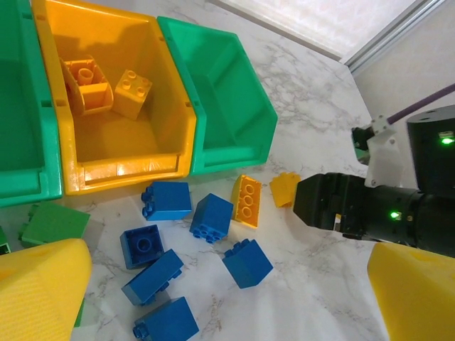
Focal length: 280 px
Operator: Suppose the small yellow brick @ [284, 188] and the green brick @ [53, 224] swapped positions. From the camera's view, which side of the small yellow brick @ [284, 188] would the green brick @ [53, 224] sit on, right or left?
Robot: Right.
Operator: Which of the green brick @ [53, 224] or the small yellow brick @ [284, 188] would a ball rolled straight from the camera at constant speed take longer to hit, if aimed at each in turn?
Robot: The small yellow brick.
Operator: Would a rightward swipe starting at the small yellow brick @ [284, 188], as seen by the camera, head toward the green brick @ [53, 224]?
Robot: No.
